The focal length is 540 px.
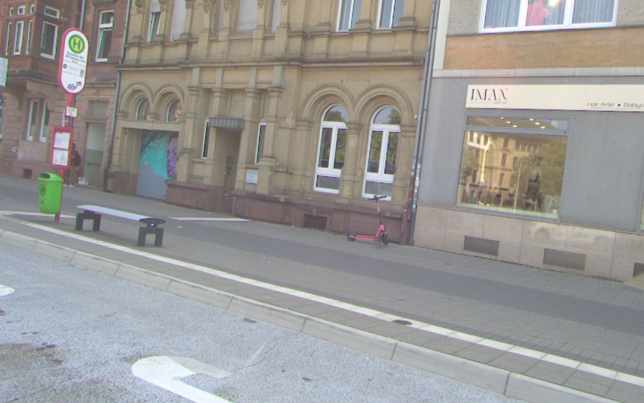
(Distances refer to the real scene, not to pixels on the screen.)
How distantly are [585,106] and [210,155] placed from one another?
11.8 metres

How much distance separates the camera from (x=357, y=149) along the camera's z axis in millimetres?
15484

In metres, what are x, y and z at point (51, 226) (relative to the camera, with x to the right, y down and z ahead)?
(-4.81, 0.43, 10.18)

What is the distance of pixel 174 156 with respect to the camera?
21.3m

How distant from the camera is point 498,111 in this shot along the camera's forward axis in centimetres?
1285

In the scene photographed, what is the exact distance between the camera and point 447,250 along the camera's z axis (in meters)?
13.4

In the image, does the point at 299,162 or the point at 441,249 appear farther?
the point at 299,162

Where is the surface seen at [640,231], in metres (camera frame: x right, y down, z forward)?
(6.80, 0.61, 10.83)

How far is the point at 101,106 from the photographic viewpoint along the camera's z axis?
23283mm

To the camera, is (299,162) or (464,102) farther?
(299,162)

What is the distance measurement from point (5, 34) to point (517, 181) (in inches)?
895

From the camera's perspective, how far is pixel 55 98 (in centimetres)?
2440

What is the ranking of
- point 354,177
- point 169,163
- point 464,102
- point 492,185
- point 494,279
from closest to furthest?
1. point 494,279
2. point 464,102
3. point 354,177
4. point 492,185
5. point 169,163

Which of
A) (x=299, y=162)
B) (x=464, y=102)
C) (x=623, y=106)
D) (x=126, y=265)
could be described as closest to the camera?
(x=126, y=265)

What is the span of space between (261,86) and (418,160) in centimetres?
594

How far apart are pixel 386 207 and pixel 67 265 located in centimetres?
902

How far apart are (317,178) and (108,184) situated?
978cm

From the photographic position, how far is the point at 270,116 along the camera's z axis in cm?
1665

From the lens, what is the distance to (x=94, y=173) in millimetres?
24140

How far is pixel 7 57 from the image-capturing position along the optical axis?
24.5 metres

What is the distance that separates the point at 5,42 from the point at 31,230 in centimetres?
1987

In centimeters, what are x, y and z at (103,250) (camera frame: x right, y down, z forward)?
(-307, 67, 797)

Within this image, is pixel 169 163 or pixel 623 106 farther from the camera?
pixel 169 163
